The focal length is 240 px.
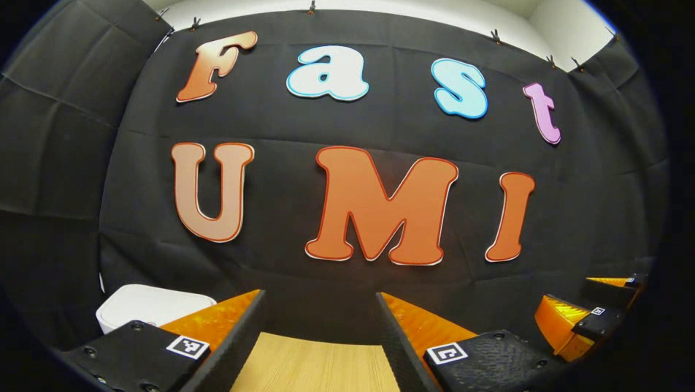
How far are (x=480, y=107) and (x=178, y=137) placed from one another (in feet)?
3.097

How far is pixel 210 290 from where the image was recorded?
63.9cm

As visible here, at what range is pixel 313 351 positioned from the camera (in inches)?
24.35

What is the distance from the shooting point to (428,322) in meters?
0.113

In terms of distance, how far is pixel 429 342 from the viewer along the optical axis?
89mm

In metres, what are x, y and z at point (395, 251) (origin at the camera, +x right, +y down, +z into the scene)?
(0.125, 0.162, 0.576)

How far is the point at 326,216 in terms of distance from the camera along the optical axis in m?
0.583

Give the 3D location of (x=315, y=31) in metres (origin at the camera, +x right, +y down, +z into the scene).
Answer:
(-0.093, -0.669, 0.641)

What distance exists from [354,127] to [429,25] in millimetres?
610

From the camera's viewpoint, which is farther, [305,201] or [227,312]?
[305,201]

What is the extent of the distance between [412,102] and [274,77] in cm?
43.1

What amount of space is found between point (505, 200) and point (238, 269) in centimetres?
76.8

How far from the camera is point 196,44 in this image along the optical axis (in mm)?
649

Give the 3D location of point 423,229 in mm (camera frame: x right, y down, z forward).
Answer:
(193, 95, 563)

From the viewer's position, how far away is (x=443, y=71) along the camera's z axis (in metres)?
0.585

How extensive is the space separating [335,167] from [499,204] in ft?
1.471

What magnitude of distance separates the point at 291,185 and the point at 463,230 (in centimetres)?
46.3

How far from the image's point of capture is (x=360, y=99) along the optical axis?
0.614 m

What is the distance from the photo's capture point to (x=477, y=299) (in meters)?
0.514

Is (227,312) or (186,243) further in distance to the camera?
(186,243)
